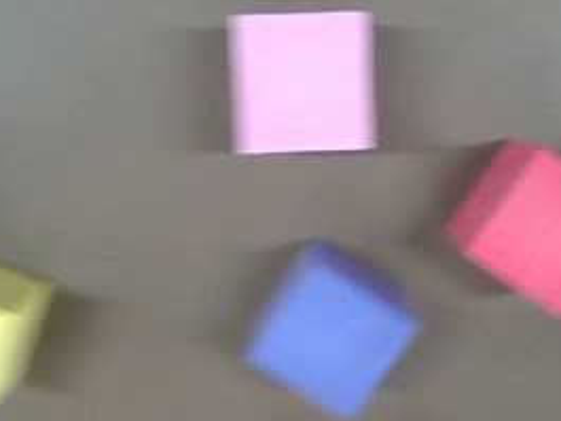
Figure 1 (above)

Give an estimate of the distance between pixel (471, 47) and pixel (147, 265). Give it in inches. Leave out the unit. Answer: 8.3
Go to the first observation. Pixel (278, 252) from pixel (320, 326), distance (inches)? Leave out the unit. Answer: 2.7
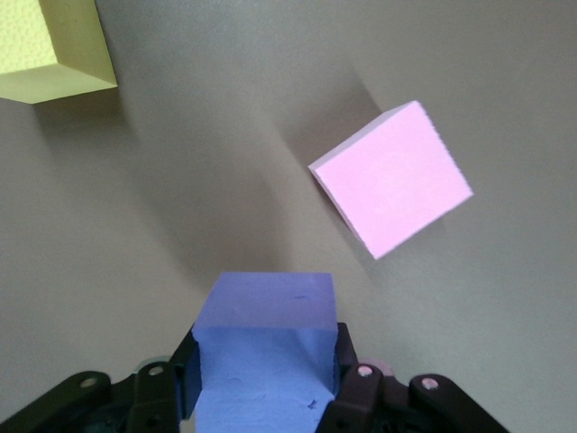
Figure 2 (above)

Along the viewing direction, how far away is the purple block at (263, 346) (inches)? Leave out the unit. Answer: 5.3
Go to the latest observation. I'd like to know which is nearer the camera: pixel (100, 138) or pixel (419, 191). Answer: pixel (419, 191)
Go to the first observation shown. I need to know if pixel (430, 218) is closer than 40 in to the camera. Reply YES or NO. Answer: YES
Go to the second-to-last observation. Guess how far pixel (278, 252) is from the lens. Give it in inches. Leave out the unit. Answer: 17.8
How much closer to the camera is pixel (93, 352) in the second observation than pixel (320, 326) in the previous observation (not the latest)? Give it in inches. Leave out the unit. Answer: 5.2
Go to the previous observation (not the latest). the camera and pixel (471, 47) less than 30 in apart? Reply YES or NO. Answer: YES
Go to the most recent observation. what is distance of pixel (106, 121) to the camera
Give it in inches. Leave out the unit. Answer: 9.2
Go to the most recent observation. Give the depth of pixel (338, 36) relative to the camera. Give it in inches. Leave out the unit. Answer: 8.9
